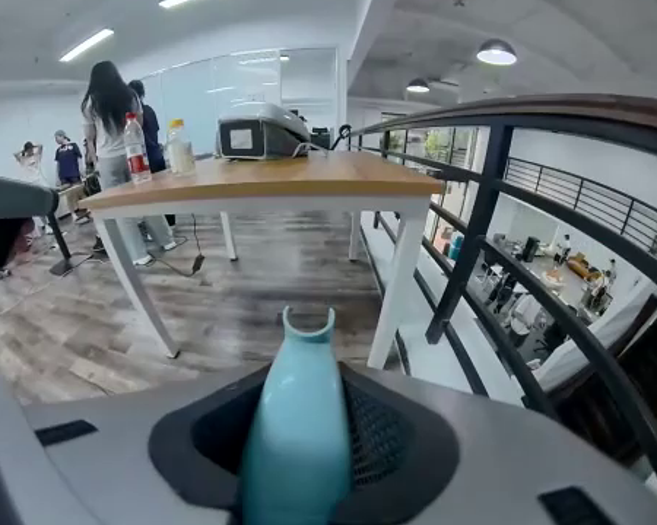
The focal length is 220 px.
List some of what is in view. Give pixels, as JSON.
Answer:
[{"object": "railing", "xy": [575, 115]}]

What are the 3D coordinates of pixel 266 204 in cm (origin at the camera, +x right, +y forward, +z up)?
(-13.9, 47.5, 13.0)

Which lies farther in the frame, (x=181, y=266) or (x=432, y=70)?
(x=432, y=70)

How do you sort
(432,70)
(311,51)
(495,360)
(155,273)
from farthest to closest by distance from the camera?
(432,70) > (311,51) > (155,273) > (495,360)

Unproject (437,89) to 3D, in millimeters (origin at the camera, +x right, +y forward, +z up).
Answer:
(2891, 4540, 4402)

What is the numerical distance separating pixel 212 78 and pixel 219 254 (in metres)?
3.405

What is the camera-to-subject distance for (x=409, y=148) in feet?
20.063

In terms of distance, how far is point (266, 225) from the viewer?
225.5 centimetres

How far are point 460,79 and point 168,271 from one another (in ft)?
23.833

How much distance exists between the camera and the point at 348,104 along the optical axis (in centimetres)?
546.8

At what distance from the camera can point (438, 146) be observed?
19.518 ft

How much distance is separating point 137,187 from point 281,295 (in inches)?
37.61

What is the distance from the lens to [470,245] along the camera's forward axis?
2.175ft

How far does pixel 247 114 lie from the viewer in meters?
0.729

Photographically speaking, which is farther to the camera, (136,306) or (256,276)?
(256,276)

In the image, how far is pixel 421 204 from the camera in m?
0.479

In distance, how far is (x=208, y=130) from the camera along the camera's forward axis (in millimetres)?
3182

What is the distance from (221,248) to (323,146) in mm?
3707
